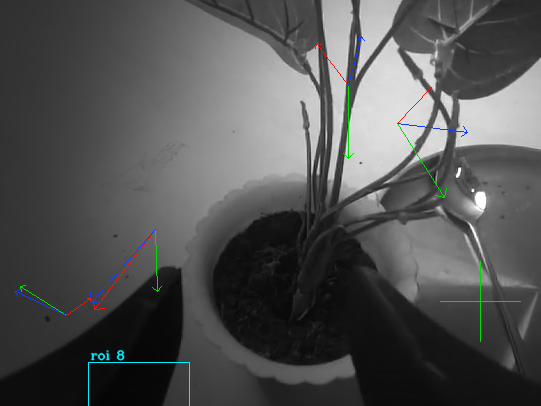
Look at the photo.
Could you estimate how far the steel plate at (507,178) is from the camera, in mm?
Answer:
360
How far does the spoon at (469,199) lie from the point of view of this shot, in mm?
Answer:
347
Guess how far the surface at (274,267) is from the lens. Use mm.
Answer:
263
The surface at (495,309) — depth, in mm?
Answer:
297
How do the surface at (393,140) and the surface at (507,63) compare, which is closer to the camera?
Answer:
surface at (507,63)
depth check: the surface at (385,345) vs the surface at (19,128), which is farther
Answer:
surface at (19,128)
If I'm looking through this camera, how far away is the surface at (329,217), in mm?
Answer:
231
